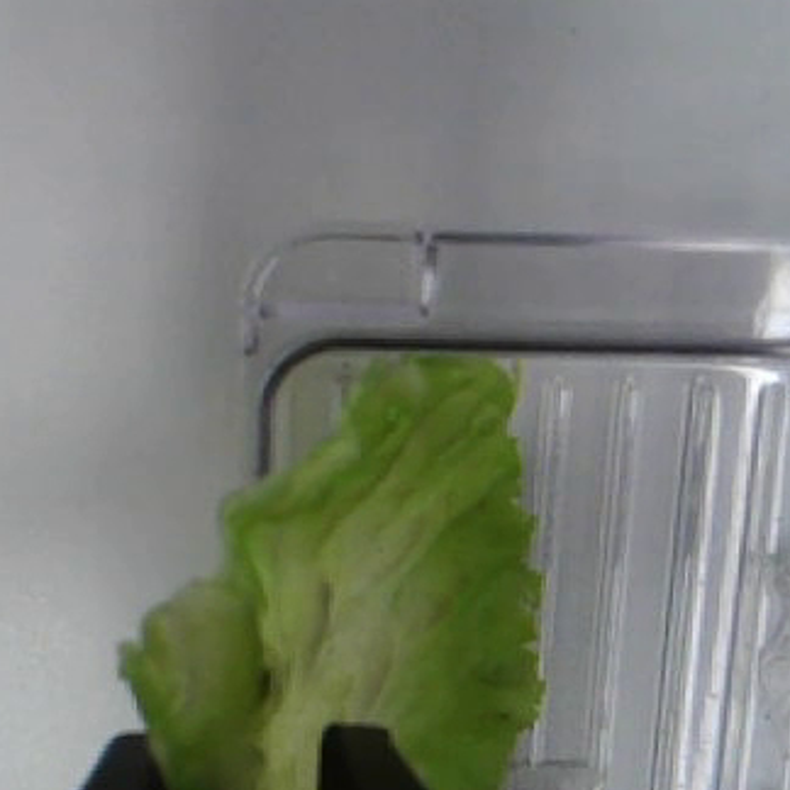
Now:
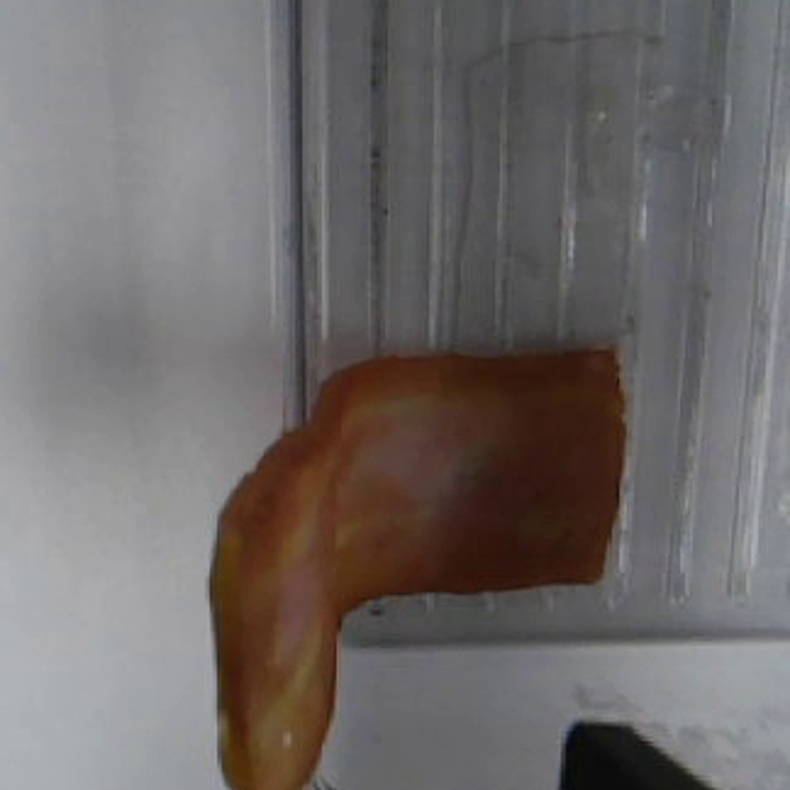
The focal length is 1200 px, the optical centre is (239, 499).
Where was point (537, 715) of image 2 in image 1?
out of view
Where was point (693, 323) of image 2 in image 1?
out of view
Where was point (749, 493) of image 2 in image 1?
out of view
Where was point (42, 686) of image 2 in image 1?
out of view
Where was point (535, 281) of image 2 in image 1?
out of view
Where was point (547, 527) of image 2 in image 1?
out of view
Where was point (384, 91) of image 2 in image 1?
out of view
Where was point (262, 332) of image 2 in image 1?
out of view
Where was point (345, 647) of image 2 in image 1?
out of view
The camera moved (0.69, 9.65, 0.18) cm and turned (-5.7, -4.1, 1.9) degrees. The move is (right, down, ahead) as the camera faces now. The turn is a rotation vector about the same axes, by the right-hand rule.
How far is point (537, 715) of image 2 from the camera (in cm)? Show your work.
Same point in image 1: out of view, so can't triangulate
Depth: about 23.0 cm
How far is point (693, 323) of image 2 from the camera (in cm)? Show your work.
Same point in image 1: out of view, so can't triangulate
Depth: about 21.1 cm
